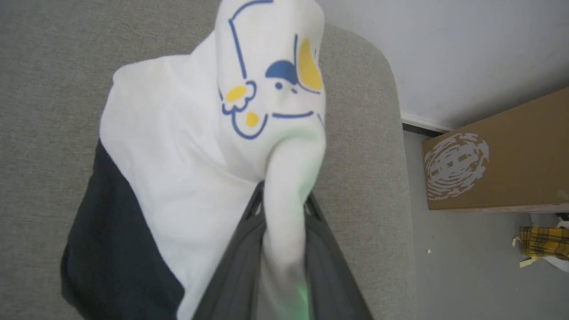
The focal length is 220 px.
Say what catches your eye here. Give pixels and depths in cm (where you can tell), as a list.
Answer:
- garment (178, 151): 12.9 cm
- brown cardboard box (502, 156): 54.9 cm
- yellow checked cloth (544, 242)

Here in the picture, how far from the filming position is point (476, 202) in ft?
1.950

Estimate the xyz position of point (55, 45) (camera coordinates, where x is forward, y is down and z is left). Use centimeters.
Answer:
(17.8, -9.7, 19.7)

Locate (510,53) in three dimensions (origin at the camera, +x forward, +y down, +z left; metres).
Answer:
(0.435, -0.222, -0.482)

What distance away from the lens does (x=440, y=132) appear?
78.1 centimetres

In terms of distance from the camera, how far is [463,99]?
607mm

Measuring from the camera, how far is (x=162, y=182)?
5.18 inches

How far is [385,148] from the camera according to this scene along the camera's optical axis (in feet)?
0.958

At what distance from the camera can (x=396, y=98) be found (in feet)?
1.127

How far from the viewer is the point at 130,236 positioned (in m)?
0.149

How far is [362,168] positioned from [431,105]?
0.556 meters

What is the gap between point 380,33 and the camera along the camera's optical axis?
16.85 inches

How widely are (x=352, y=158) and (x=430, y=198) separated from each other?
0.632m

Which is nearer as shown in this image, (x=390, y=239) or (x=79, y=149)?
(x=79, y=149)

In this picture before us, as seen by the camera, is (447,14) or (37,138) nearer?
(37,138)

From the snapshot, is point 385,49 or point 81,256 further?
point 385,49

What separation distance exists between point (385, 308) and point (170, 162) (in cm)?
24.3

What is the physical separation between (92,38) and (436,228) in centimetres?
92.1
